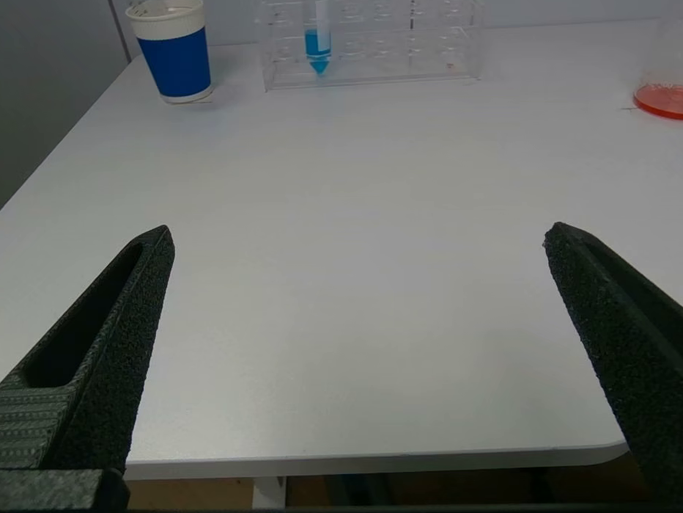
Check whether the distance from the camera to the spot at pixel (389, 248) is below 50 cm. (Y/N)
Y
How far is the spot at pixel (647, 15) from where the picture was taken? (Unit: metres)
0.65 m
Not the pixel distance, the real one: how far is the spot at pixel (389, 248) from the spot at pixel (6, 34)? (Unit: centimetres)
75 cm
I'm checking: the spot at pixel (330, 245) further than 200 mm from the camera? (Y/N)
Y
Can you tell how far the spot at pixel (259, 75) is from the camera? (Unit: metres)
0.56 m
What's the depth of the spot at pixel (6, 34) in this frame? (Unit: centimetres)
70 cm
